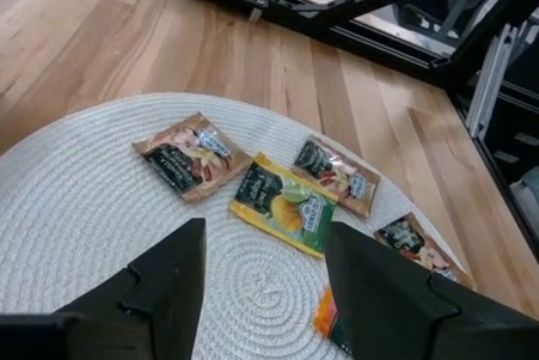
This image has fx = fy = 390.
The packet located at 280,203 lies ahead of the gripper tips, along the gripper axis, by 0.172 m.
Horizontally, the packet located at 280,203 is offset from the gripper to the right.
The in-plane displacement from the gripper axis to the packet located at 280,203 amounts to 0.020 m to the right and 0.067 m down.
